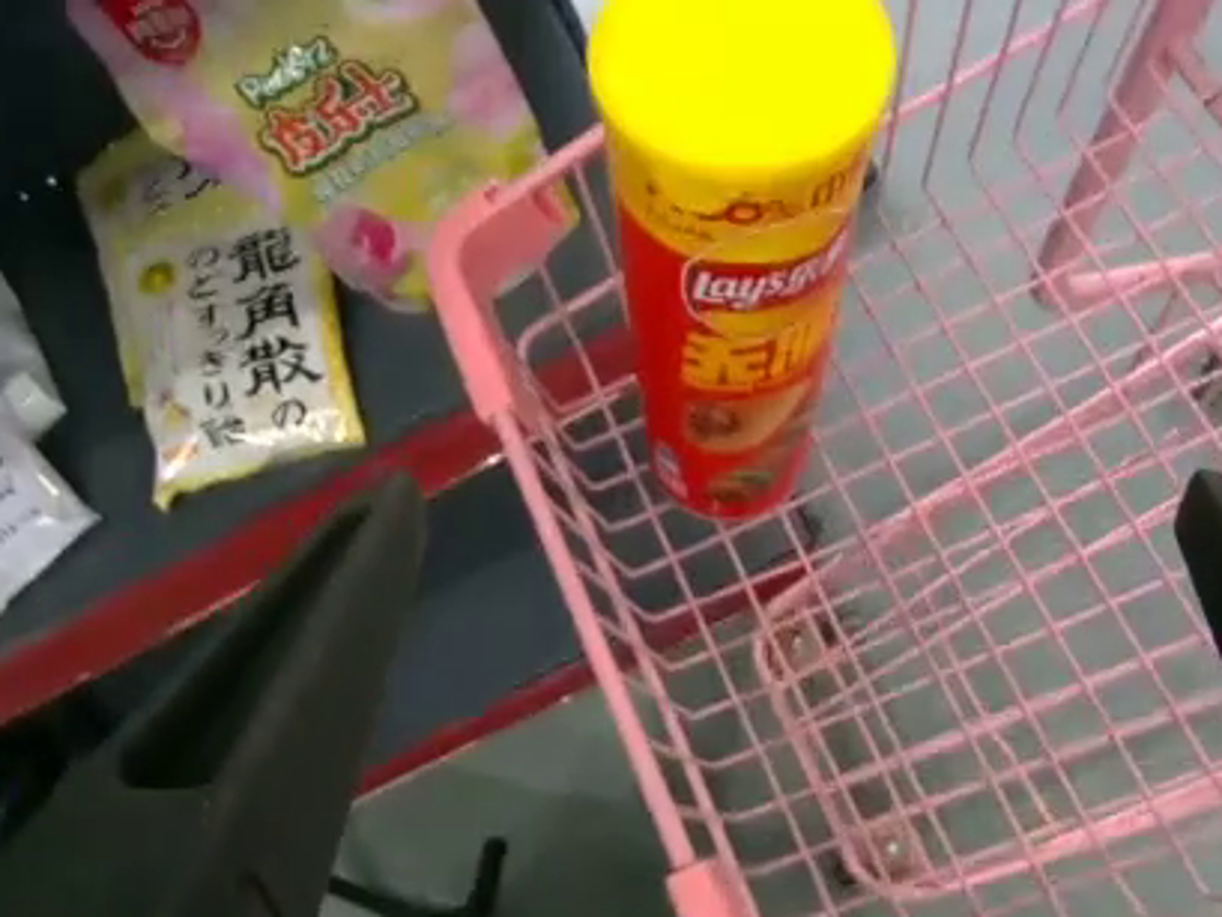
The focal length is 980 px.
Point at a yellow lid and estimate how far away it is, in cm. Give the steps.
Position in the image: (739, 85)
Edge pixels: (593, 89), (888, 89)
Size in pixels = 888 - 593 = 295 px
Actual size ~ 6.5 cm
Depth = focal length * actual size / size in pixels = 980 * 6.5 / 295 = 21.6 cm
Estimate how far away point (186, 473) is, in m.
0.566
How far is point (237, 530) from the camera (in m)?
0.576
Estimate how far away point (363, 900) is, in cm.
100.4
